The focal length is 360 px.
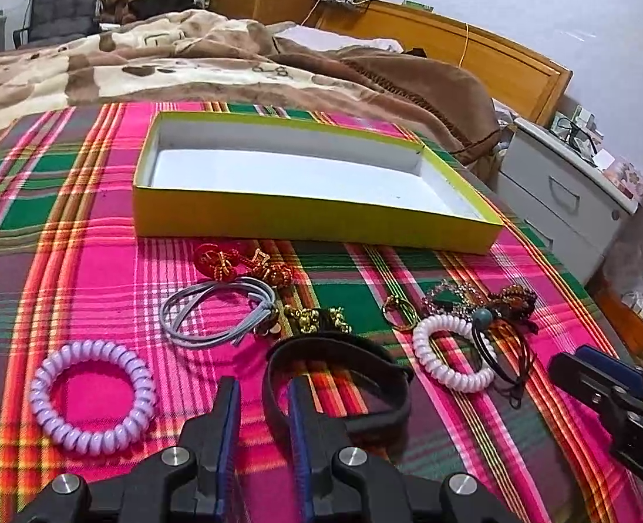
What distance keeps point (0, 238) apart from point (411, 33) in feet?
5.85

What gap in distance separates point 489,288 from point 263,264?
0.18 meters

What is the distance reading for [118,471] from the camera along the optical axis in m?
0.10

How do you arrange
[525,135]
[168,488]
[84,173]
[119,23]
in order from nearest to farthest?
[168,488] < [84,173] < [525,135] < [119,23]

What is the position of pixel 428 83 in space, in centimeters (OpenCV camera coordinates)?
(32.2, -51.1, 91.8)

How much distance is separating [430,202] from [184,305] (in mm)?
260

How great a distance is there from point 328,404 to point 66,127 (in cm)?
37.3

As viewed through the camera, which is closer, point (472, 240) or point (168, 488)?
point (168, 488)

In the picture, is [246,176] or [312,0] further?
[312,0]

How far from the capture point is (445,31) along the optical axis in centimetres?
130.0

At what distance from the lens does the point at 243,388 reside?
0.14 m

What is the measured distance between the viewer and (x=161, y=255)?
0.623 ft

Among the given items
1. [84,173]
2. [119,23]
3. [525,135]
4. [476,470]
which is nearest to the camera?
[476,470]

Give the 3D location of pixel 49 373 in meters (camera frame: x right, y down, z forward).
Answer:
(-0.109, 0.044, 0.110)

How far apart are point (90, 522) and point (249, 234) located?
0.603 feet

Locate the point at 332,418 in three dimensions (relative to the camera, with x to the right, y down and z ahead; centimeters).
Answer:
(0.4, 4.3, 9.4)

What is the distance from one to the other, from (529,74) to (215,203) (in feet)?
4.58

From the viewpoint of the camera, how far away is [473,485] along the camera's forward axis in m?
0.07

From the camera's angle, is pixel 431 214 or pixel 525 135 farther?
pixel 525 135

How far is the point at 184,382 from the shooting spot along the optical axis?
13.7 cm

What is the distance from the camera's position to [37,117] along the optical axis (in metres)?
0.30

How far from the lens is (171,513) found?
56 millimetres

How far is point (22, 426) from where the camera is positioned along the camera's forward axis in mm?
93
